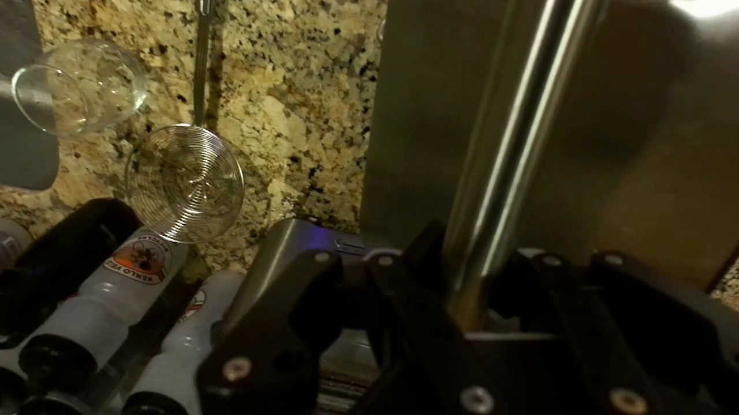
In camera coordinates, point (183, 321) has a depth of 52 cm.
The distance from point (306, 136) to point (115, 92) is 21 cm.
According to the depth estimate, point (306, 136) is 49 cm from the camera.
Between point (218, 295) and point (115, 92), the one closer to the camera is point (115, 92).
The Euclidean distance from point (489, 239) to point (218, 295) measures 50 cm.
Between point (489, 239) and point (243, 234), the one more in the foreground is point (489, 239).
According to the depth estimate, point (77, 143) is 53 cm from the camera.
